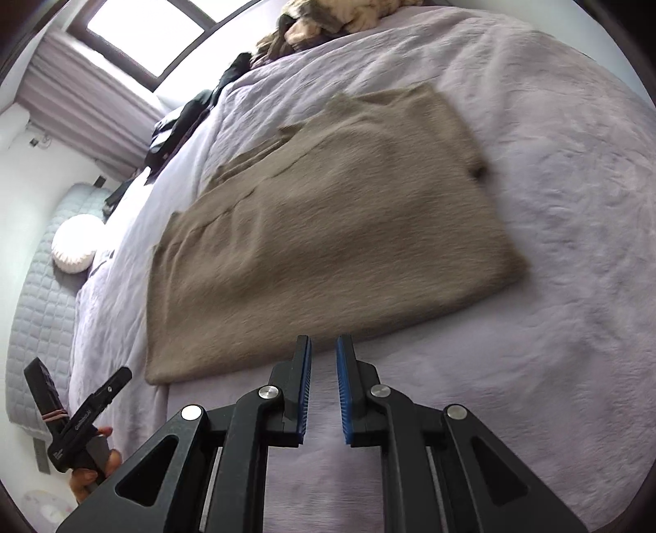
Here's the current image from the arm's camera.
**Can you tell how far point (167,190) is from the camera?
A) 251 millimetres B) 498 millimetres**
B

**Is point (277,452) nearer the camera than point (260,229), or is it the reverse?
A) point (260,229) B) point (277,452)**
B

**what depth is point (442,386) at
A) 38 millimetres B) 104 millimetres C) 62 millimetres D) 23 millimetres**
B

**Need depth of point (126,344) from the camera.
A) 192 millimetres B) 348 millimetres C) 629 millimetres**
B

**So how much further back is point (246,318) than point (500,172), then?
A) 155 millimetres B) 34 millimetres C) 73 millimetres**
C

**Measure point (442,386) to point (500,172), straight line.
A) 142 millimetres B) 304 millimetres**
A

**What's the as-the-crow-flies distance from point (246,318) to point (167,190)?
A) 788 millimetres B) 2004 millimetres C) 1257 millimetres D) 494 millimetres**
D

